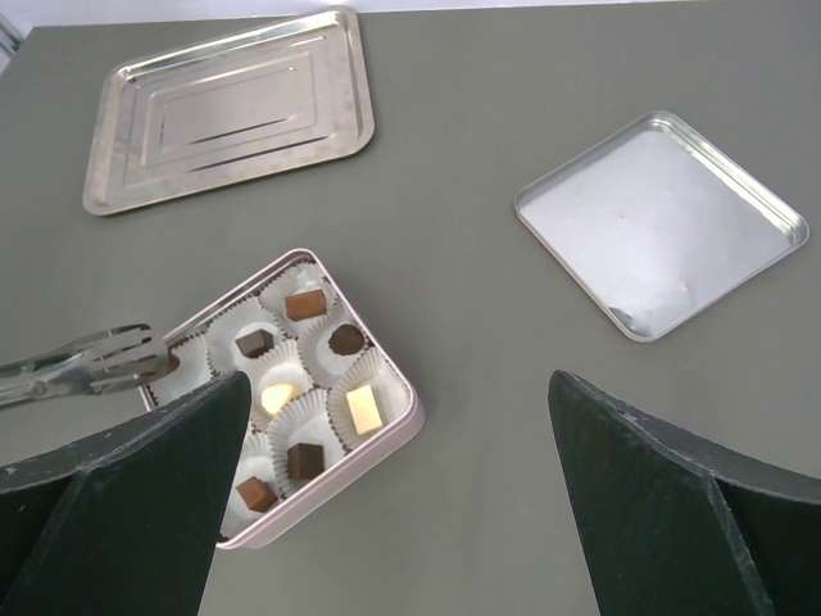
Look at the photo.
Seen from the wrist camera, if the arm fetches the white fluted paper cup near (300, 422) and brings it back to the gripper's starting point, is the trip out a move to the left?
yes
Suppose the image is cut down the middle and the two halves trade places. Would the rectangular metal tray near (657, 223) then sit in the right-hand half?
no
